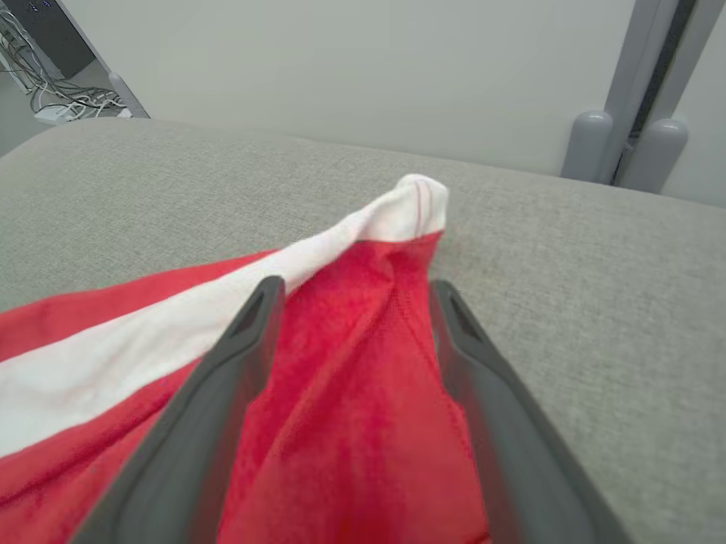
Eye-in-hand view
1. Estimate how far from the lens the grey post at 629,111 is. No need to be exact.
38 cm.
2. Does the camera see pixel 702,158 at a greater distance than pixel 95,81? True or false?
False.
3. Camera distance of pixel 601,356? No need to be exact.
15 cm.
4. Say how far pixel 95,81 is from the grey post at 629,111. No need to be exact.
200 cm.
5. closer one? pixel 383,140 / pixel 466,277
Pixel 466,277.
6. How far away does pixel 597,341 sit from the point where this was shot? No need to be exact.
16 cm.
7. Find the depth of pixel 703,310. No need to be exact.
16 cm.
